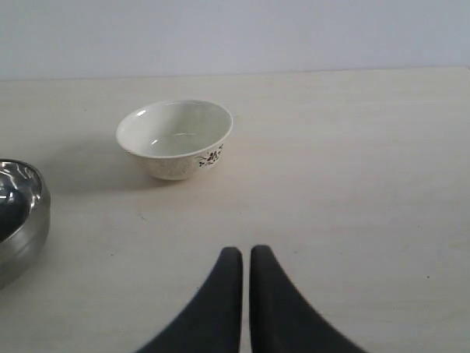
Q: Tell the distance of the fingers tips to the white bowl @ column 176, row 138. Measure in inches. Answer in a sentence.
A: The distance separating the white bowl from the fingertips is 14.6 inches.
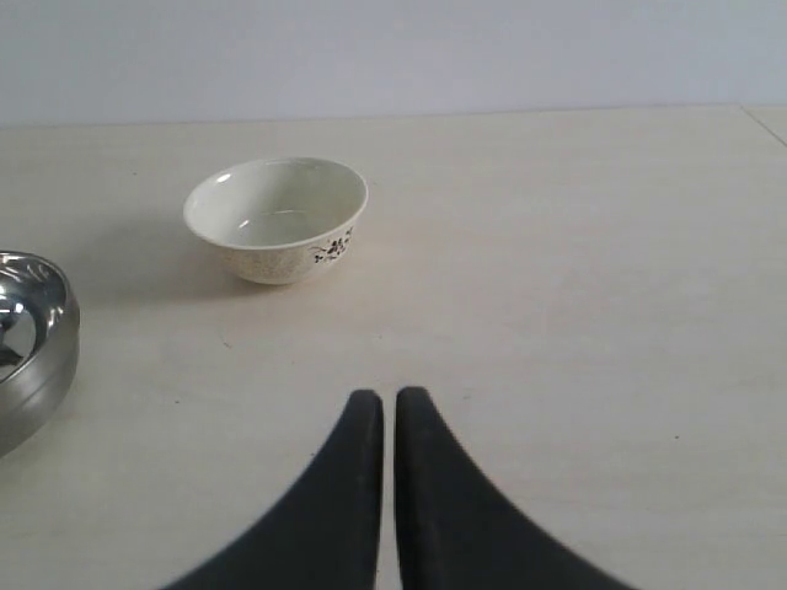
Q: Tell the distance of the fingers tips to the white bowl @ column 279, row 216. Measure in inches. Answer in a sentence.
A: The distance separating the white bowl from the fingertips is 14.6 inches.
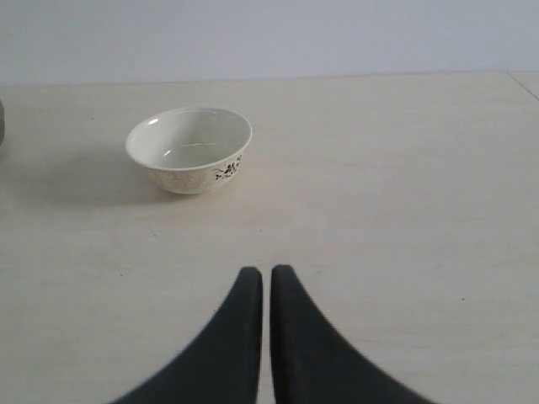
Q: Tell the distance of the fingers tips to the white bowl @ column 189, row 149. Measure in inches. Answer in a sentence.
A: The distance separating the white bowl from the fingertips is 14.6 inches.
